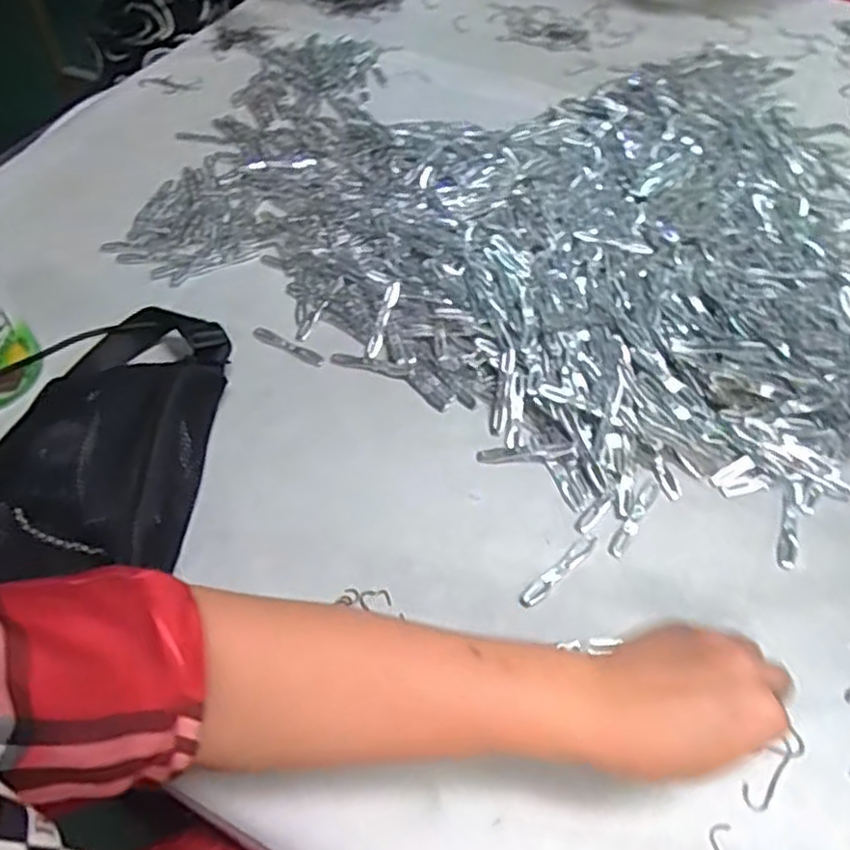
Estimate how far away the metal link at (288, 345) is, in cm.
58.0
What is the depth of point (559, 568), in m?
0.46
